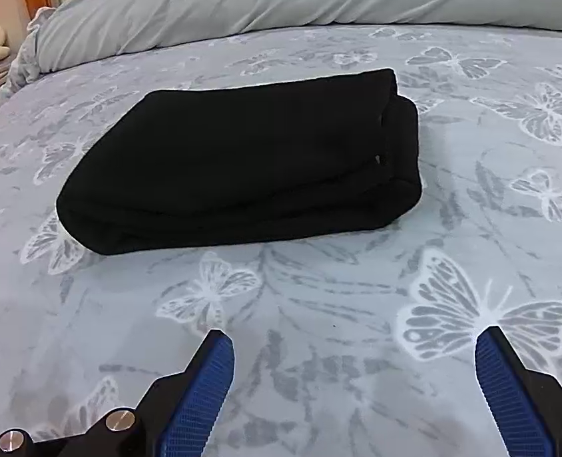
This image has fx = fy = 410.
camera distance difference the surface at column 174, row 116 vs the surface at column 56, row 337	10.9 centimetres
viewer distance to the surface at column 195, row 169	31.2 centimetres
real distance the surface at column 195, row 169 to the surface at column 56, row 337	16.8 centimetres
